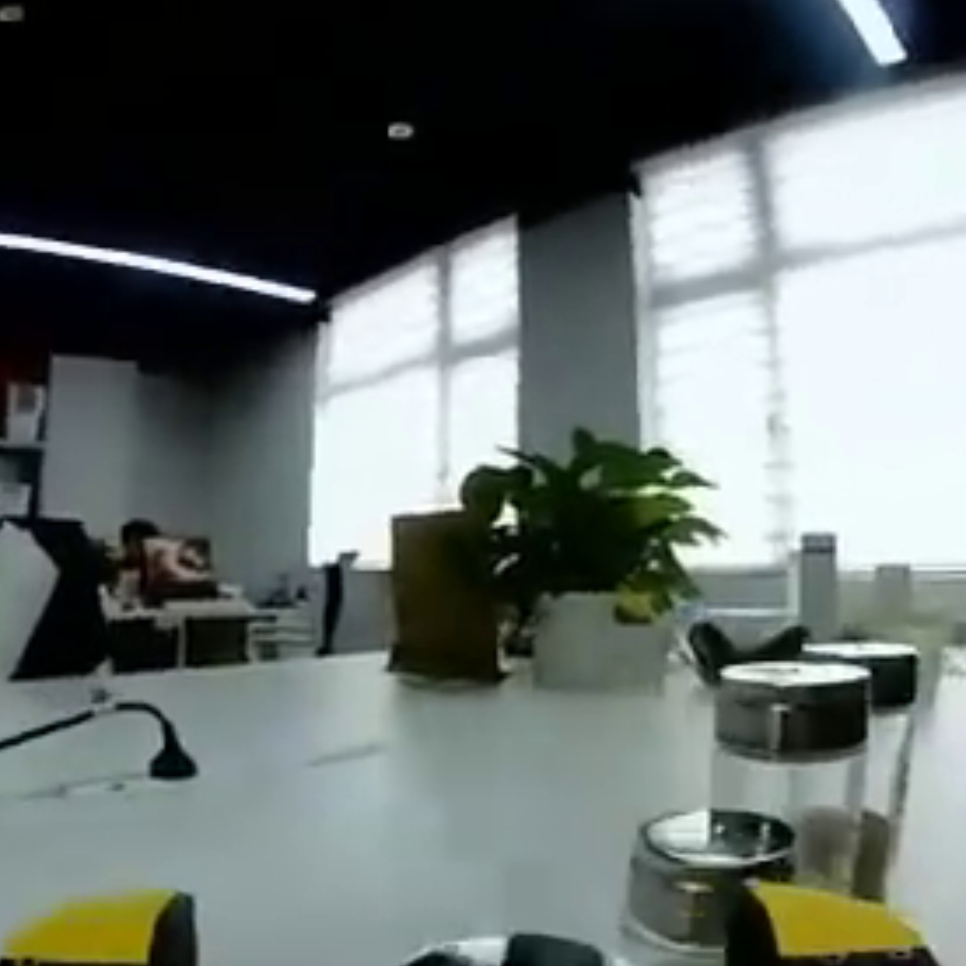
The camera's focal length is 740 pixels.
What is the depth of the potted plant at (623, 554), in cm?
107.3
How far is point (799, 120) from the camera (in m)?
2.294
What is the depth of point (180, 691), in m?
0.939
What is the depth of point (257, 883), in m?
0.336
